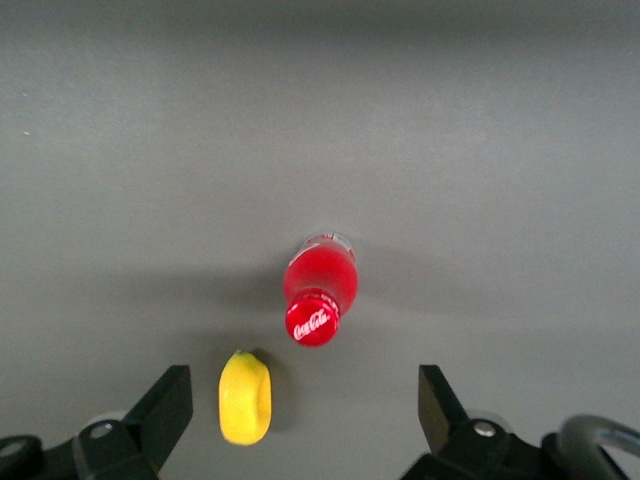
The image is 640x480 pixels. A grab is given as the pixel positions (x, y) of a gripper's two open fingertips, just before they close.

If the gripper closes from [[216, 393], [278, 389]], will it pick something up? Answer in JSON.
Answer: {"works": true}

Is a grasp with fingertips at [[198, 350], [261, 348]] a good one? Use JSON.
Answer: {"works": false, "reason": "slips"}

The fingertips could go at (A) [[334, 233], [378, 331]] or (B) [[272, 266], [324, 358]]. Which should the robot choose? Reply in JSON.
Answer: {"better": "B", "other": "slips"}

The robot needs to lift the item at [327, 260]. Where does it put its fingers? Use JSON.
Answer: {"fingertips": [[273, 283], [360, 295]]}

